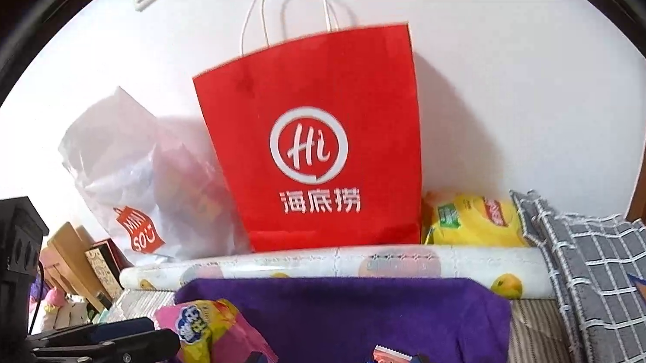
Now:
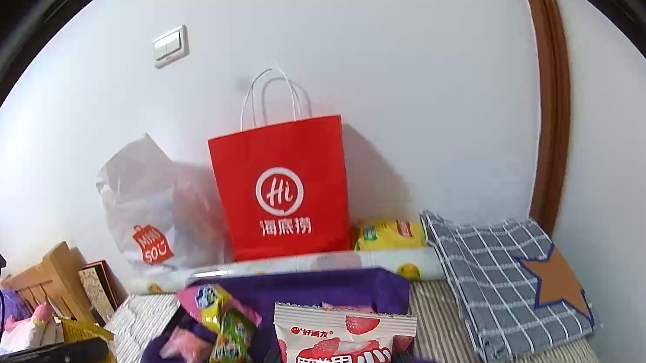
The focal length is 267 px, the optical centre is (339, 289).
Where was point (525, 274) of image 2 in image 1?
[641, 305]
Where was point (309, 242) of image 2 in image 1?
[358, 227]
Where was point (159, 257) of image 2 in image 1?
[148, 246]
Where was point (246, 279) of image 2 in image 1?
[258, 284]
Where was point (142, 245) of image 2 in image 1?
[129, 230]
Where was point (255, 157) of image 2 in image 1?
[267, 94]
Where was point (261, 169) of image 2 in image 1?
[277, 111]
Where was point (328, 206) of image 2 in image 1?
[389, 172]
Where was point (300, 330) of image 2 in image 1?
moved
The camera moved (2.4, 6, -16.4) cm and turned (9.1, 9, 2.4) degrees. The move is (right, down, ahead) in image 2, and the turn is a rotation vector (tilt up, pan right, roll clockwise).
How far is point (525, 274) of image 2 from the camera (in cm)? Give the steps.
Same point in image 1: (641, 305)
Lens distortion: too large to triangulate
Depth ~ 37.5 cm
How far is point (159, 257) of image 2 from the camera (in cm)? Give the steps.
Same point in image 1: (148, 246)
Lens distortion: too large to triangulate
Depth ~ 44.7 cm
